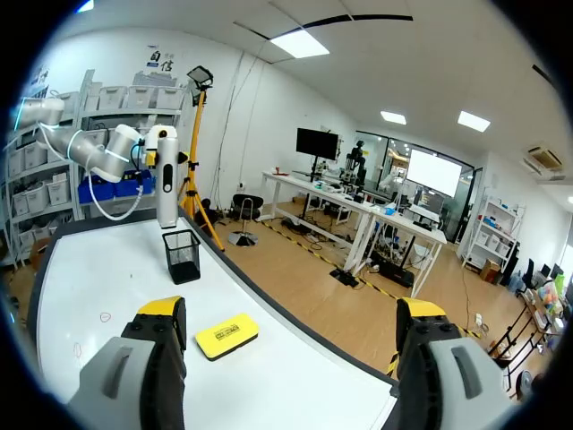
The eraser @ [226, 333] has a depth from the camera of 26cm.
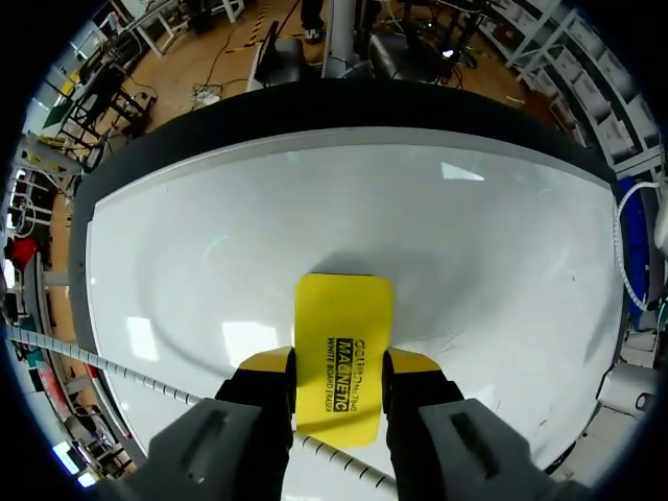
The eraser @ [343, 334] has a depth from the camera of 10cm.
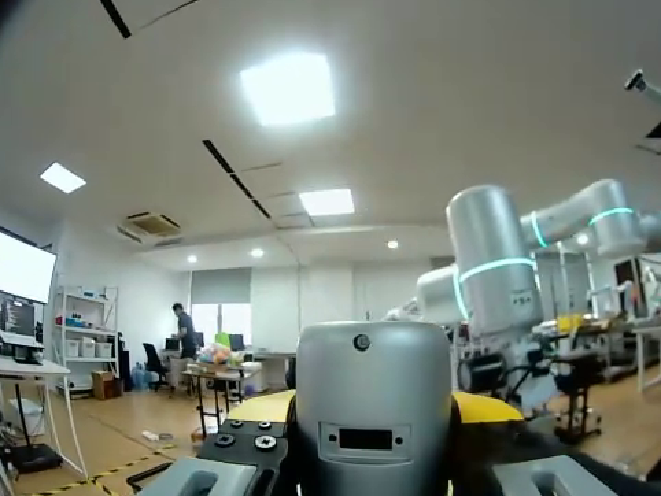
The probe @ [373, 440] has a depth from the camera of 7cm.
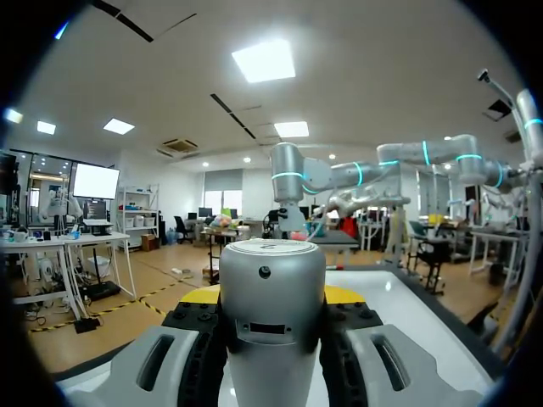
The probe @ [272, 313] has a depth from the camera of 7cm.
